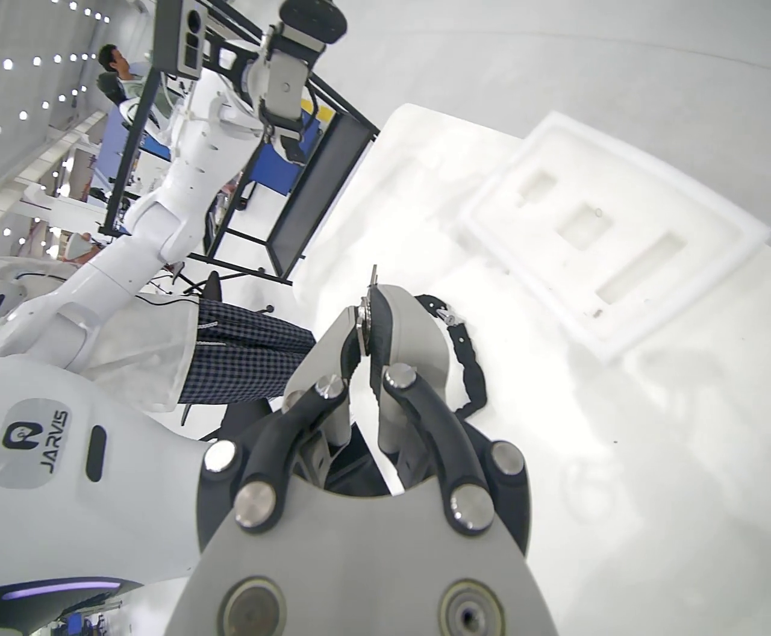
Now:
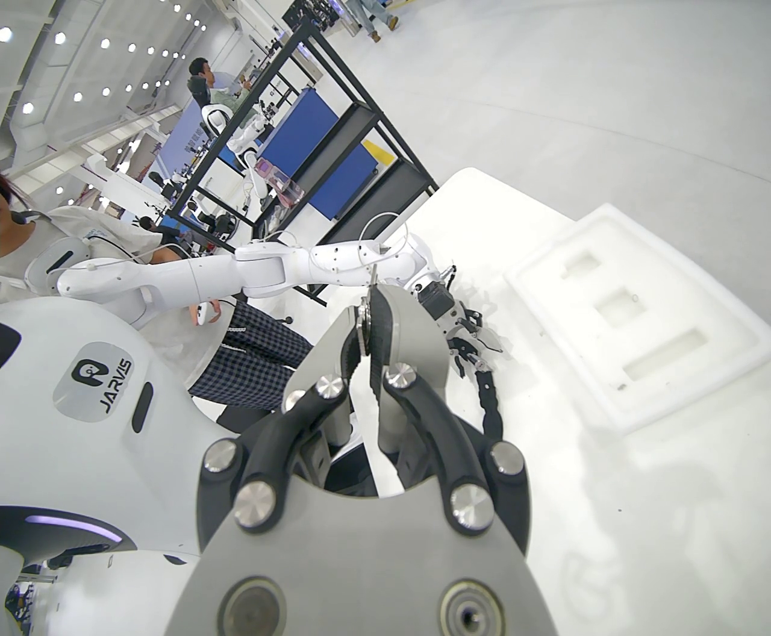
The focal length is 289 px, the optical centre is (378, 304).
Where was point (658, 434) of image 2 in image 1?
[644, 356]
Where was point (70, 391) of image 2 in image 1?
[6, 460]
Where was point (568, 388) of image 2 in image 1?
[543, 325]
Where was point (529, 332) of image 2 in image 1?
[494, 273]
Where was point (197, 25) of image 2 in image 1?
[99, 18]
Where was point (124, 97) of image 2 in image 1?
[44, 116]
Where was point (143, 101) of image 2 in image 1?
[64, 115]
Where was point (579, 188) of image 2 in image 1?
[534, 102]
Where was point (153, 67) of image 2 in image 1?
[65, 76]
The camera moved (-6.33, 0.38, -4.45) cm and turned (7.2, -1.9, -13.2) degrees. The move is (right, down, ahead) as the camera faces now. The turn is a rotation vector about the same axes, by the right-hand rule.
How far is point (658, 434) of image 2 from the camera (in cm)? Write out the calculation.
Same point in image 1: (644, 356)
Lens distortion: too large to triangulate
Estimated depth ≈ 33.5 cm
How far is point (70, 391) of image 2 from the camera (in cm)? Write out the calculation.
Same point in image 1: (6, 460)
Lens distortion: too large to triangulate
Estimated depth ≈ 27.6 cm
